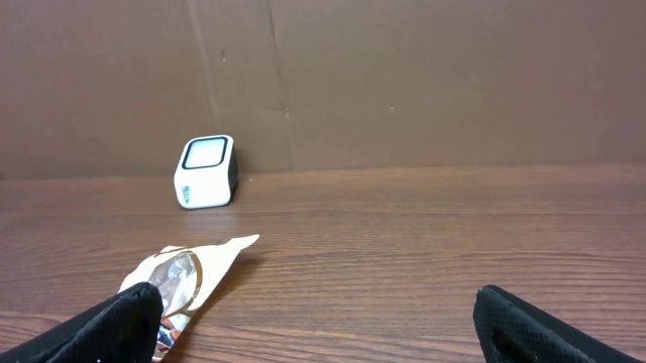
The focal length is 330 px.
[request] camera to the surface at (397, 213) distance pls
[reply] roughly 47.0 cm
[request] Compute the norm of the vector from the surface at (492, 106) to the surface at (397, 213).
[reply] roughly 25.2 cm
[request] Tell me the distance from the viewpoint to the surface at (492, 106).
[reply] roughly 53.8 cm
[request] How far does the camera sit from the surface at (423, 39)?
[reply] roughly 51.4 cm
